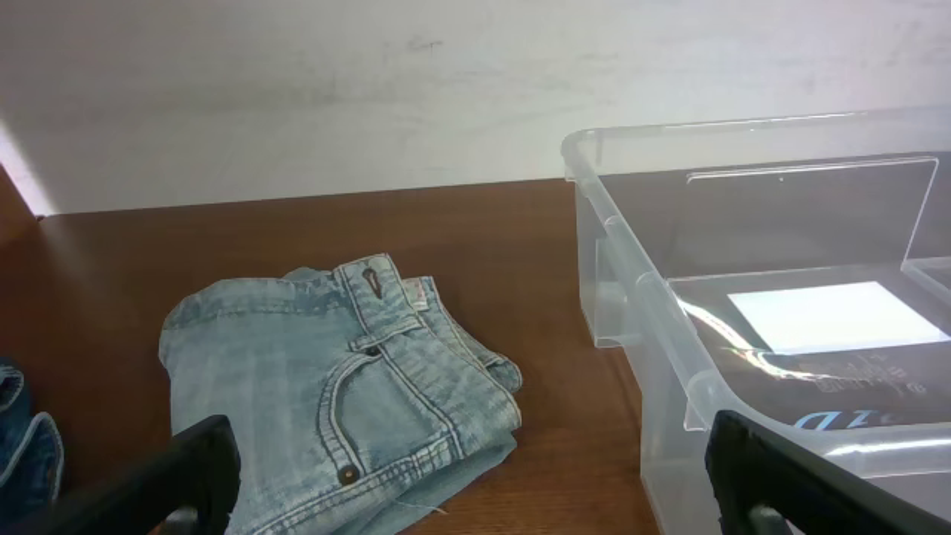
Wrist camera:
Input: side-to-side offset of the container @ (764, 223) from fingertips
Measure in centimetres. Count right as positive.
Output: 22.8
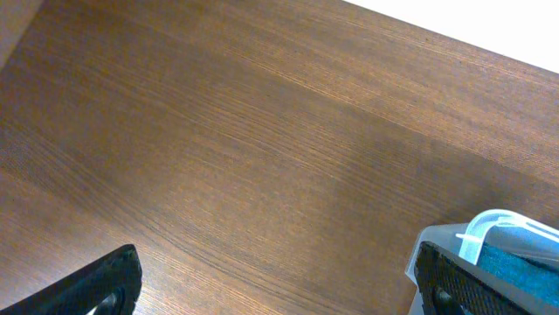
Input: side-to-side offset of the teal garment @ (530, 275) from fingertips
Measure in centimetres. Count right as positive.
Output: 19.6
